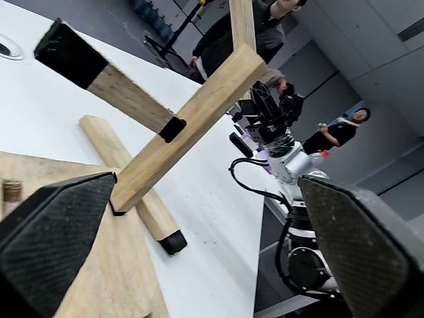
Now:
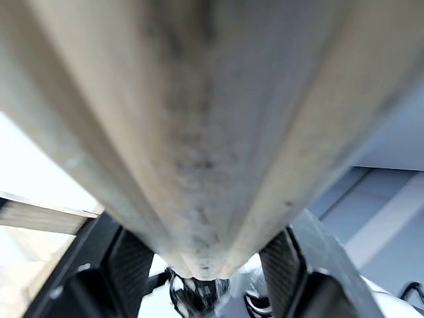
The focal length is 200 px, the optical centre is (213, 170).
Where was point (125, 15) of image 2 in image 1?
out of view
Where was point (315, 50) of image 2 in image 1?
out of view
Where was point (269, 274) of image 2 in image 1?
on the gripper
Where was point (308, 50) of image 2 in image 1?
out of view
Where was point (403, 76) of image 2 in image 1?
out of view
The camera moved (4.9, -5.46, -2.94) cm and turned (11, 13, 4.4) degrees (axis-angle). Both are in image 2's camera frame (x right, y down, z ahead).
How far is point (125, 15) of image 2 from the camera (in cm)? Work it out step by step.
In image 1: out of view, so can't triangulate
Depth by eye ~ 2.6 cm
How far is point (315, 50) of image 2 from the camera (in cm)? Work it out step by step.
In image 1: out of view, so can't triangulate
Depth by eye ~ 3.0 cm
